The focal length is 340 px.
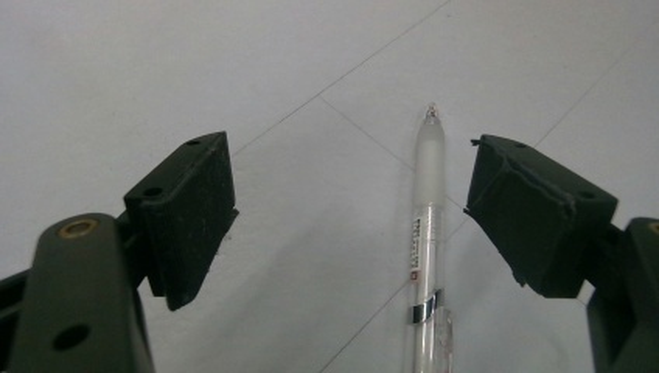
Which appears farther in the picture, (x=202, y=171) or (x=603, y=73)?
(x=603, y=73)

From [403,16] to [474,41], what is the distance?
0.044 m

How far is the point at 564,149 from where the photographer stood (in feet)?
0.477

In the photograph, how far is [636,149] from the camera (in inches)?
5.65

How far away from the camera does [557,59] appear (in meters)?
0.171

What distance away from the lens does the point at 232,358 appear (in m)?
0.115

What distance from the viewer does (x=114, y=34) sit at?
0.210 metres

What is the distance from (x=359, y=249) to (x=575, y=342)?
0.255ft

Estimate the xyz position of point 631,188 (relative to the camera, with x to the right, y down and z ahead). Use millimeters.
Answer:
(122, 1, 135)

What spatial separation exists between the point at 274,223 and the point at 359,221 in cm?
3.5

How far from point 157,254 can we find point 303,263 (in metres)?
0.066

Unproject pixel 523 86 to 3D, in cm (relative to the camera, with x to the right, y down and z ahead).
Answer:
(9.5, -4.9, 16.4)

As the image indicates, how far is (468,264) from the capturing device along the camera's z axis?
0.412 ft

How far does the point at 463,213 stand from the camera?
0.136m

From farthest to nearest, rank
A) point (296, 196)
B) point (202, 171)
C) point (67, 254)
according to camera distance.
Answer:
1. point (296, 196)
2. point (202, 171)
3. point (67, 254)

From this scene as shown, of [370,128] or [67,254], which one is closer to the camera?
[67,254]

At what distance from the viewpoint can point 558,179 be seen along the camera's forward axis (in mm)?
74
